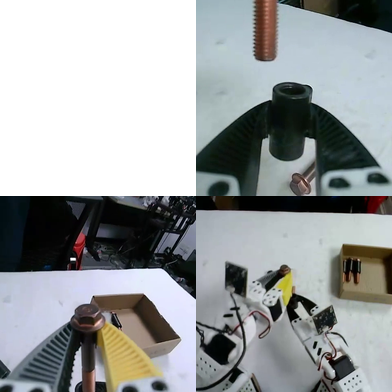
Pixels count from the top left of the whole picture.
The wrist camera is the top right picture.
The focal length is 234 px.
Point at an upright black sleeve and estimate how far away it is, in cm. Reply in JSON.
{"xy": [289, 120], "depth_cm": 11.8}
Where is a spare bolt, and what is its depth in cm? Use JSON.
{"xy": [301, 182], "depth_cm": 19.9}
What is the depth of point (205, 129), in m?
0.260
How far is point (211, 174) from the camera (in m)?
0.078
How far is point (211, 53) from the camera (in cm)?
37.8
